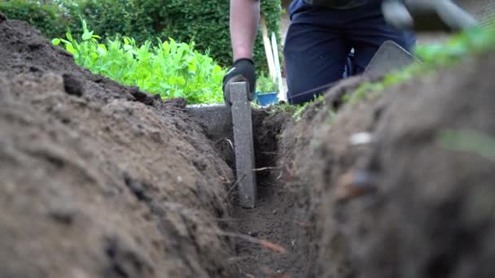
[INFO] the concrete slab near (243, 145) depth from viewpoint: 1.9 m
[INFO] range to the black work glove: 1.9 m
